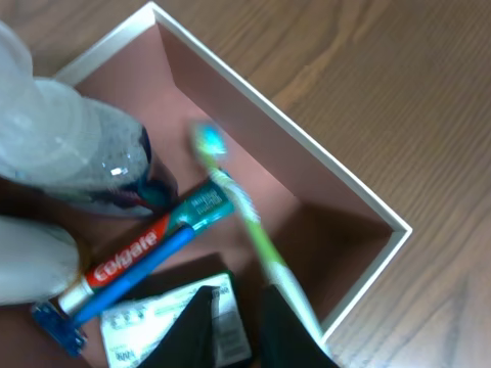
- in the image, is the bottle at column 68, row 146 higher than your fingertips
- Yes
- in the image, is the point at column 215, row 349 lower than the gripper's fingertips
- Yes
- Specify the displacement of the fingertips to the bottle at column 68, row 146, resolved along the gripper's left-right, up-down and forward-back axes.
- Left: 6.6 cm, up: 2.6 cm, forward: 5.8 cm
